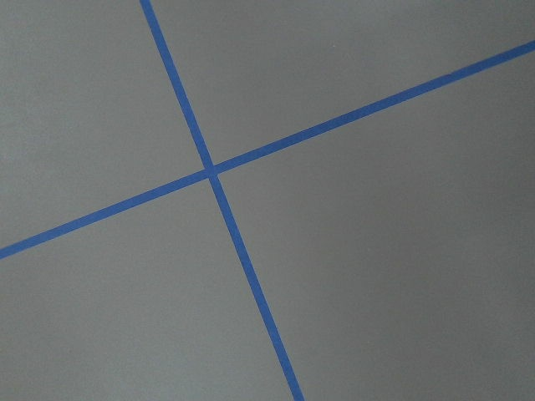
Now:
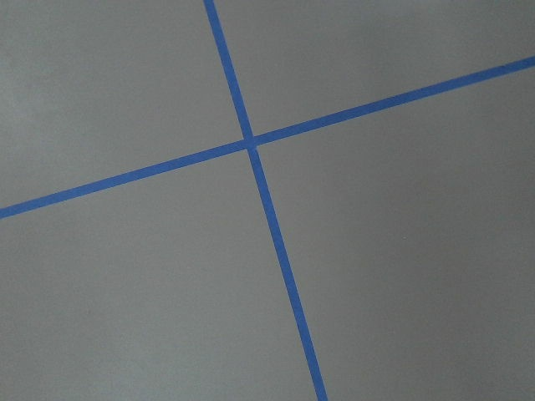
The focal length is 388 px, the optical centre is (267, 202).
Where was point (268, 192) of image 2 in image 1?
[233, 218]
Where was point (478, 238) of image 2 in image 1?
[442, 244]
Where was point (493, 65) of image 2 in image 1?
[440, 74]
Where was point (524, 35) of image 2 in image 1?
[467, 42]
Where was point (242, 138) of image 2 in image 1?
[202, 168]
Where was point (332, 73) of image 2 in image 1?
[284, 97]
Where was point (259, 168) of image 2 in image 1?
[222, 195]
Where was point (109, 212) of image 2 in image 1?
[82, 251]
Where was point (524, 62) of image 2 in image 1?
[470, 68]
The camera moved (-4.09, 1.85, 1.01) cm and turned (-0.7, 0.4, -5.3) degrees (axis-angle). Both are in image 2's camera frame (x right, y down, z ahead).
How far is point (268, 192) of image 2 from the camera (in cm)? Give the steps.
In image 1: (233, 218)
Lens distortion: small
With the camera's turn undone = (233, 218) rotated by (0.7, -0.4, 5.3) degrees = (229, 210)
Disparity in x = 229 - 268 = -39 px
Pixels from centre = 229 - 267 = -38 px
Depth = (focal length * move right - pixels from centre * move ahead) / disparity = (388 * (-4.09) - (-38) * 1.01) / (-39) = (-1586.92 - (-38.38)) / (-39) = -1548.54 / (-39) = 39.7 cm
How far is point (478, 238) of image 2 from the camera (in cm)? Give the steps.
In image 1: (442, 244)
Lens distortion: small
With the camera's turn undone = (442, 244) rotated by (0.7, -0.4, 5.3) degrees = (434, 255)
Disparity in x = 434 - 478 = -44 px
Pixels from centre = 434 - 267 = 167 px
Depth = (focal length * move right - pixels from centre * move ahead) / disparity = (388 * (-4.09) - 167 * 1.01) / (-44) = (-1586.92 - 168.67) / (-44) = -1755.59 / (-44) = 39.9 cm
